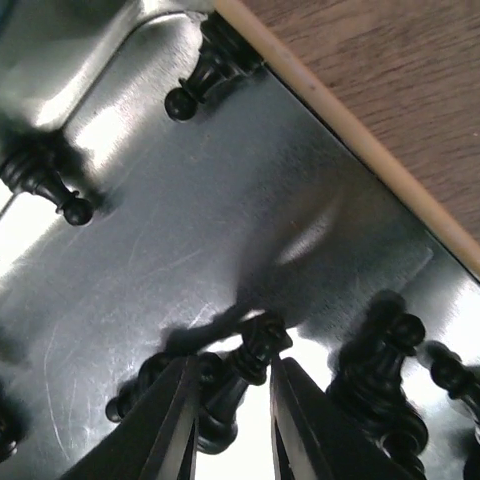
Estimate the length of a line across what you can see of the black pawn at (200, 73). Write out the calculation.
True size ≈ 2.3 cm
Opposite edges: (166, 108), (239, 35)
Size in the image = √((239 - 166)² + (108 - 35)²) = 103 px
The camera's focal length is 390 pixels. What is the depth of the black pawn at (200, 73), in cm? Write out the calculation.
Depth = focal length × true size / size in the image = 390 × 2.3 / 103 = 8.7 cm
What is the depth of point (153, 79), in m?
0.103
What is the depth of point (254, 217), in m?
0.105
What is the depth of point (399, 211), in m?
0.096
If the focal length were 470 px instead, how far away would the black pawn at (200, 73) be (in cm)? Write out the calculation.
Depth = focal length × true size / size in the image = 470 × 2.3 / 103 = 10.5 cm
